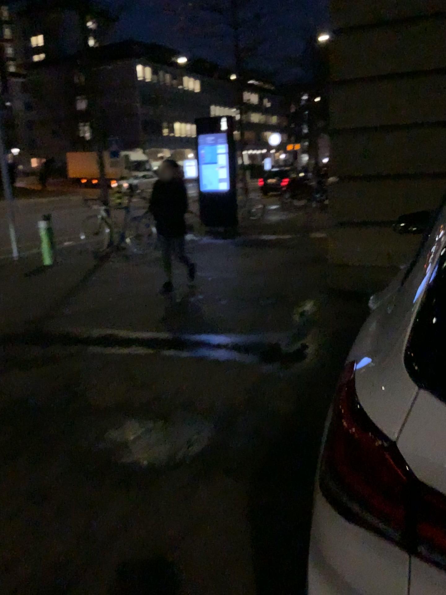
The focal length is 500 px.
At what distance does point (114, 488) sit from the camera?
2.34 metres

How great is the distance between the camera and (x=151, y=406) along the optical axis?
3.13 m

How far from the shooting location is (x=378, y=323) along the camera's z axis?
115 centimetres

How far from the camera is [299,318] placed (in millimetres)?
4777

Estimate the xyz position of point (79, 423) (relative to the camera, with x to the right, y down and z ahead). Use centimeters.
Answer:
(-84, 78, 293)

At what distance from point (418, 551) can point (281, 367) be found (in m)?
2.96

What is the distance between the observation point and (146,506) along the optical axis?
221 cm

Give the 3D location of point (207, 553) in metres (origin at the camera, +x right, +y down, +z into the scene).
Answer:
(-0.06, 1.02, 1.93)

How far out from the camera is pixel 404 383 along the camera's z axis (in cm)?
84

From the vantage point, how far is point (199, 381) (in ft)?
11.5

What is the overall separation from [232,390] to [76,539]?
1.53m

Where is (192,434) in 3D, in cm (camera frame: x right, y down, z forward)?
(-16, 81, 280)

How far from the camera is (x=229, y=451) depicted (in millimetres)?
2633

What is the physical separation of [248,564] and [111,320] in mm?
3281

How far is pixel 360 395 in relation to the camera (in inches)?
36.0
